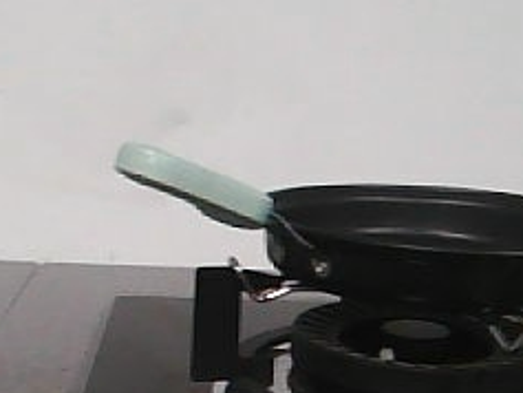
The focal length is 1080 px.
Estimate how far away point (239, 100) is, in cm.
72.1
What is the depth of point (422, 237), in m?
0.52
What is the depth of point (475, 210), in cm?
52.5
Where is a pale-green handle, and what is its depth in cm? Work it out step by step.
Pixel: (226, 199)
Edge pixels: (116, 156), (268, 216)
Size in the image = √((268 − 116)² + (216 − 156)²) = 163 px
Actual size ≈ 6.2 cm
Depth = focal length × actual size / size in the image = 1080 × 6.2 / 163 = 41.1 cm
